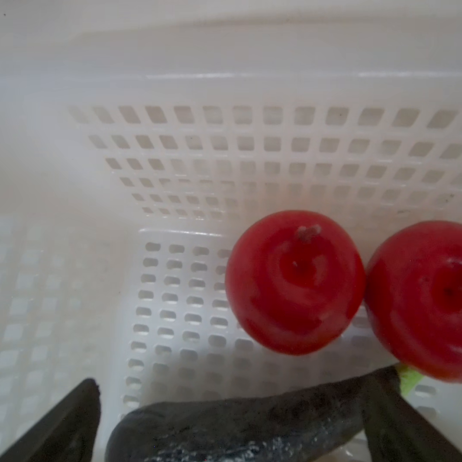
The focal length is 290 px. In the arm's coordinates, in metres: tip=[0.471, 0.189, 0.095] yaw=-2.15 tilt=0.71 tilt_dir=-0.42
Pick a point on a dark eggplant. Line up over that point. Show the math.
Dark eggplant: at (233, 436)
Going straight down, the gripper lands at: (246, 356)
Gap right in the picture ~ -0.005 m
Gap up in the picture ~ -0.026 m
Picture right, in the arm's axes = (cos(yaw), sin(yaw)) = (cos(-2.15), sin(-2.15)) = (-0.547, -0.837)
Picture up, in the arm's axes = (-sin(yaw), cos(yaw)) = (0.837, -0.547)
Move = gap right * picture right + gap up * picture up = -0.005 * (-0.547, -0.837) + (-0.026) * (0.837, -0.547) = (-0.019, 0.018) m
New position = tip + move = (0.471, 0.189) + (-0.019, 0.018) = (0.452, 0.207) m
Length of the move = sqrt((-0.019)**2 + 0.018**2) = 0.026 m
Lined up before moving (within 0.02 m)? 0.026 >= 0.02, so no
